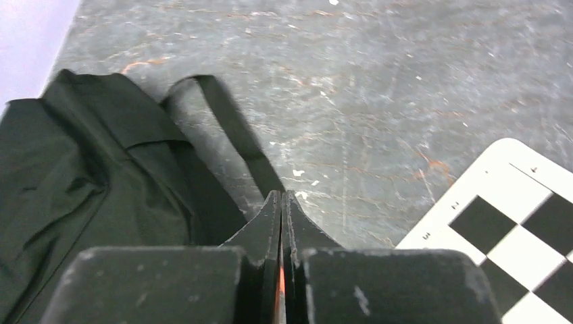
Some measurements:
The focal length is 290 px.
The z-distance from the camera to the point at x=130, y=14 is 46 cm.
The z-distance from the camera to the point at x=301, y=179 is 31 cm.
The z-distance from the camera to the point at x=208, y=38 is 39 cm.
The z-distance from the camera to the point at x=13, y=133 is 31 cm.
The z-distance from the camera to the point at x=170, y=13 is 43 cm.
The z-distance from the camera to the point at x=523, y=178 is 24 cm.
